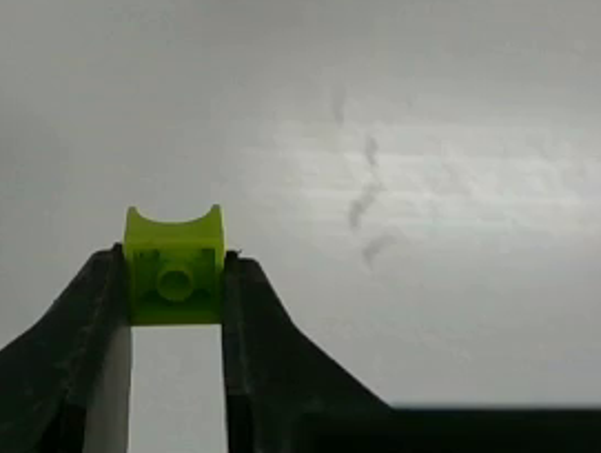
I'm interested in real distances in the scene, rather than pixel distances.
What's the straight distance from pixel (446,267) over to pixel (400,169)? A rough figure will do. Say it as you would aloud.

four centimetres

Out of pixel (16,3) and pixel (446,267), which is closer in?

pixel (16,3)

What is the distance between the camera and pixel (442,183)? A rough figure will do. Say it as you would aloud.

thirty-three centimetres

What is the distance between the camera and pixel (444,94)? A rough figure will do. Say it as you would aloud.

thirty-three centimetres

How far away does pixel (582,240) sit from the point where this was shot? A rough figure will do. Say it as you would aloud.

thirty-five centimetres

